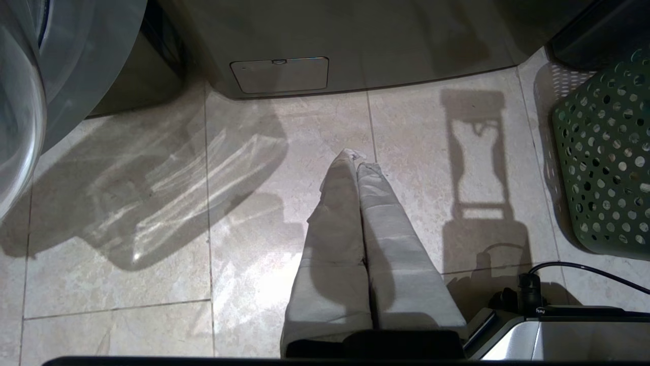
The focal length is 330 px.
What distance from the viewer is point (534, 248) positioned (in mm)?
631

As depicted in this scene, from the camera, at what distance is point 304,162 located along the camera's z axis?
651 mm

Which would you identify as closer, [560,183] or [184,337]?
[184,337]

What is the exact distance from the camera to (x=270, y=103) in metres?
0.672

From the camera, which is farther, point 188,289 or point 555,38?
point 555,38

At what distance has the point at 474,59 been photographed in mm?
620

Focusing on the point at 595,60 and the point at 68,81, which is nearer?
the point at 68,81

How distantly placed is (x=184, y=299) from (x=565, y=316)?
0.578 meters

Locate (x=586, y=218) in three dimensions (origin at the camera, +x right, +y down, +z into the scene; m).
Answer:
(0.464, 0.058, 0.584)

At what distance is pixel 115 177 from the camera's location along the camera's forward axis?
63.3 centimetres

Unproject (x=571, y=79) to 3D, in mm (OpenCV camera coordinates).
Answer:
(524, -229, 701)

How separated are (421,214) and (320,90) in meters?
0.311

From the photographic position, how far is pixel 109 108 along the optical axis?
0.629m

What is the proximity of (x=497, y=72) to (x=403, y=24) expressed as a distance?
1.087 ft

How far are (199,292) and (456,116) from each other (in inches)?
23.81

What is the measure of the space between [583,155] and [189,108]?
29.21 inches

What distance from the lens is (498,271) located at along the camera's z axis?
62.1cm

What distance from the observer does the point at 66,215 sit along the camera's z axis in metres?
0.617

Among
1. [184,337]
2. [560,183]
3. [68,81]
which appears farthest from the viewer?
[560,183]

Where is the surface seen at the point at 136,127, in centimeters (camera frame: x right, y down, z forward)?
(-37.6, -11.6, 65.3)

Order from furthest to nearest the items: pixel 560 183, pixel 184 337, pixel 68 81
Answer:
pixel 560 183 → pixel 184 337 → pixel 68 81

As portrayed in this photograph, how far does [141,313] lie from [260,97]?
458 mm

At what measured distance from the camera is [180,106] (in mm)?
664
